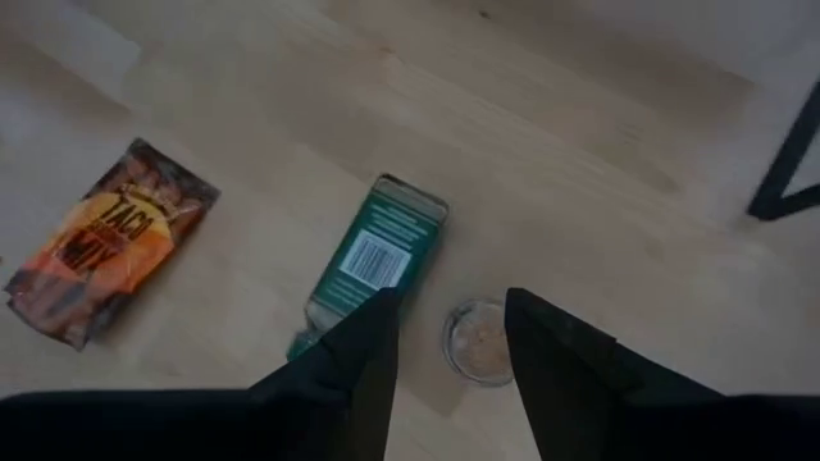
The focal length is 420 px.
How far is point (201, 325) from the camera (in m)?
0.254
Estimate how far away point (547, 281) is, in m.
0.234
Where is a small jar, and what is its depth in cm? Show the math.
Pixel: (481, 342)
Edge pixels: (469, 299), (481, 384)
Apparent size = sqrt((481 - 469)^2 + (384 - 299)^2) = 86 px
Real size: about 4.6 cm
Depth = focal length * real size / apparent size = 420 * 4.6 / 86 = 22.5 cm
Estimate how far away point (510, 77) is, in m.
0.262
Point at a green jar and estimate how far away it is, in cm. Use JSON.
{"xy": [372, 261], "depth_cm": 20.4}
